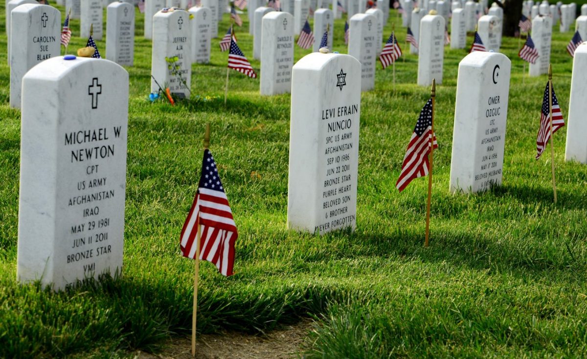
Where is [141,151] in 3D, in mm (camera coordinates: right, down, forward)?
(-1699, -316, 8922)

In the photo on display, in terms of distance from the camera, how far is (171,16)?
11.9m

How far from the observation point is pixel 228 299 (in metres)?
5.08

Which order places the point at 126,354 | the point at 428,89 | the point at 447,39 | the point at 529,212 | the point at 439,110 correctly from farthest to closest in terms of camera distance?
1. the point at 447,39
2. the point at 428,89
3. the point at 439,110
4. the point at 529,212
5. the point at 126,354

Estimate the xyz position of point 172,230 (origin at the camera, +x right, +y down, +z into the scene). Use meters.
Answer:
(-0.97, 0.41, 6.41)

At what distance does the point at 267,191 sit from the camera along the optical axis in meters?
8.02

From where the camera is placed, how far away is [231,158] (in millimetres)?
8930

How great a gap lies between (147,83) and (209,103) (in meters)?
2.86

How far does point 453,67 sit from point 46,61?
650 inches

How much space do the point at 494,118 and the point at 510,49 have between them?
60.1ft

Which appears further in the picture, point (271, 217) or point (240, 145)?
point (240, 145)

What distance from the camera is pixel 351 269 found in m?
5.87

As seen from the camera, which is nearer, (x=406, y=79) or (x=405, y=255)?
(x=405, y=255)

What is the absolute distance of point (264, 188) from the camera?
26.6 ft

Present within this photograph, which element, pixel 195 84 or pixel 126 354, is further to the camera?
pixel 195 84

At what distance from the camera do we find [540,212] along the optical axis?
24.7 feet

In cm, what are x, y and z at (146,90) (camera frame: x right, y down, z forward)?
(-246, -150, 1337)

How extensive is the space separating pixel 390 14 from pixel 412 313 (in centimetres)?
3558

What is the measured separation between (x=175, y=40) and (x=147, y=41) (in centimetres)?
1058

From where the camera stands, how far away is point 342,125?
673 centimetres

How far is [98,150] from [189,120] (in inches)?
218

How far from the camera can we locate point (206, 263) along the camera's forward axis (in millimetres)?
5633

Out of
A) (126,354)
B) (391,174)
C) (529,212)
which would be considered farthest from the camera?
(391,174)
